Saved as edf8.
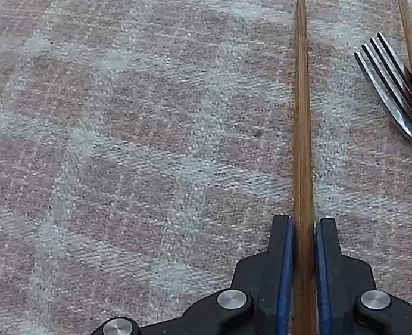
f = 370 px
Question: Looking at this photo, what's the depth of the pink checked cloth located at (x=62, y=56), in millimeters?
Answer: 159

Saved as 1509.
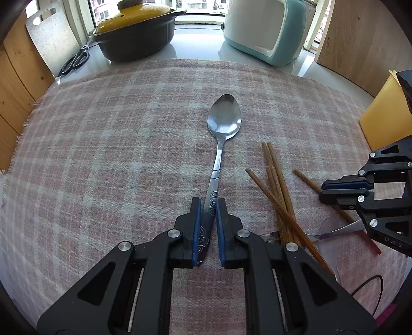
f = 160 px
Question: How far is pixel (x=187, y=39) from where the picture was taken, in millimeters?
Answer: 263

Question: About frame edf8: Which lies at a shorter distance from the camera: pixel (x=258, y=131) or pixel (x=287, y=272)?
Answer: pixel (x=287, y=272)

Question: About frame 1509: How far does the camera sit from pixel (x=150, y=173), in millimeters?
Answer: 135

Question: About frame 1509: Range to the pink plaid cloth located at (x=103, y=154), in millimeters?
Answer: 141

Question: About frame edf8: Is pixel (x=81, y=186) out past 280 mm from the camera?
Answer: no

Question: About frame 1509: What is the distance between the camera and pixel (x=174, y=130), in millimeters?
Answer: 155

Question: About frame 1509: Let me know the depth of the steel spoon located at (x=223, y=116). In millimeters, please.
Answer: 162

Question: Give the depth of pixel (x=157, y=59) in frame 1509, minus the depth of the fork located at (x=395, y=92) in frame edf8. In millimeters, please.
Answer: 82

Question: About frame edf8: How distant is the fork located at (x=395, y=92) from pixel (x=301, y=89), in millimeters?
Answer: 42

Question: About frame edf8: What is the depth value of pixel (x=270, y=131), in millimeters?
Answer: 140

